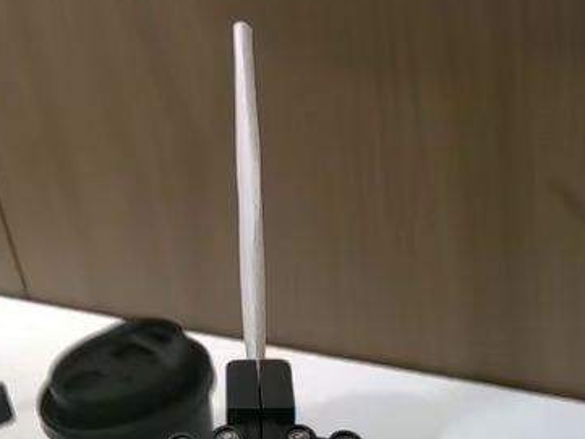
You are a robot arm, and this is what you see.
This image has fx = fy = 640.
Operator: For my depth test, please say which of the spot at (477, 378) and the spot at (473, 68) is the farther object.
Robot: the spot at (477, 378)
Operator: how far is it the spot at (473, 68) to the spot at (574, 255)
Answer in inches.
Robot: 4.5 inches
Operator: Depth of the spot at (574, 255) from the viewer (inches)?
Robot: 14.1 inches
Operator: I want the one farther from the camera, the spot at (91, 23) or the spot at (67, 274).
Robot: the spot at (67, 274)
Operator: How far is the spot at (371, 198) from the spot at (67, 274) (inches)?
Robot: 12.8 inches
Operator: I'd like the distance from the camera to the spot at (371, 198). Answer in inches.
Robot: 15.7 inches
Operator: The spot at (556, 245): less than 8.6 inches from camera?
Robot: no
